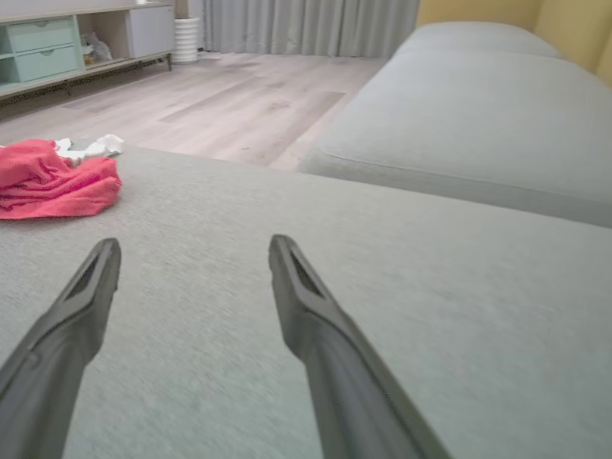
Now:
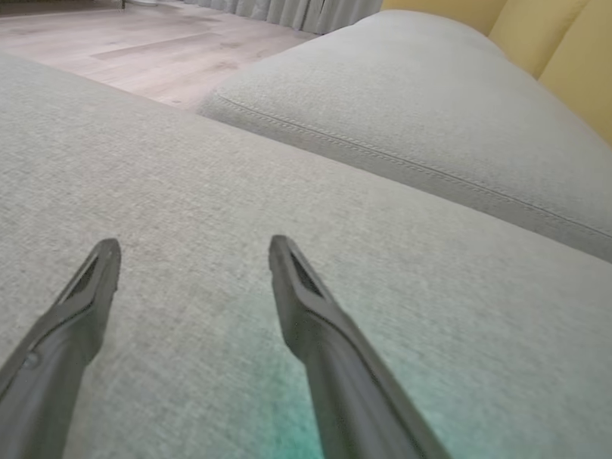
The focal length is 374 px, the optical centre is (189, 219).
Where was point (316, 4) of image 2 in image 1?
[349, 28]
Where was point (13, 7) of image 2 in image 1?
[80, 89]
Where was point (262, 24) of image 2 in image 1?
[299, 58]
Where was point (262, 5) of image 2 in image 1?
[296, 40]
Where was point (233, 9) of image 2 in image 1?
[268, 50]
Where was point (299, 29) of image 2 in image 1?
[336, 55]
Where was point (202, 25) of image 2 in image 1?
[244, 71]
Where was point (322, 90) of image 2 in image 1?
[410, 135]
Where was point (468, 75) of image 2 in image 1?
[529, 91]
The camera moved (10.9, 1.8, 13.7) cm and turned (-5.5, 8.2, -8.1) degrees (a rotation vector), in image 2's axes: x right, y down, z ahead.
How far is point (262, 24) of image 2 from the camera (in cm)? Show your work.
In image 1: (299, 58)
Lens distortion: small
Without the rotation = (299, 58) rotated by (5.5, -8.2, 8.1) degrees = (271, 34)
Disparity in y = 34 - 24 = 10 px
Pixels from centre = 34 - 219 = -185 px
Depth = (focal length * move down - pixels from centre * move ahead) / disparity = (374 * 1.8 - (-185) * 13.7) / 10 = (673.2 - (-2534.5)) / 10 = 3207.7 / 10 = 320.8 cm
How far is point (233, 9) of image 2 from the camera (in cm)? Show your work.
In image 1: (268, 50)
Lens distortion: small
Without the rotation = (268, 50) rotated by (5.5, -8.2, 8.1) degrees = (242, 19)
Disparity in y = 19 - 9 = 10 px
Pixels from centre = 19 - 219 = -200 px
Depth = (focal length * move down - pixels from centre * move ahead) / disparity = (374 * 1.8 - (-200) * 13.7) / 10 = (673.2 - (-2740)) / 10 = 3413.2 / 10 = 341.3 cm
